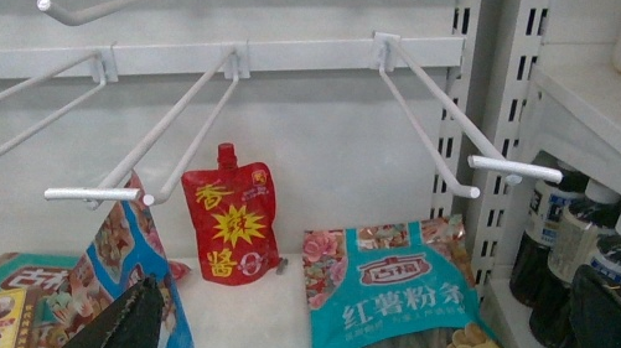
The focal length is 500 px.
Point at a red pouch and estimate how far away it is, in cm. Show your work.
Position in the image: (228, 198)
Endpoints: (193, 222), (274, 204)
Size in the image = sqrt((274 - 193)^2 + (222 - 204)^2) = 83 px
Actual size: about 9.1 cm
Depth = focal length * actual size / size in the image = 500 * 9.1 / 83 = 54.8 cm
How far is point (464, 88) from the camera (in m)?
0.56
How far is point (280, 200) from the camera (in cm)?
60.3
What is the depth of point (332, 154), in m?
0.58
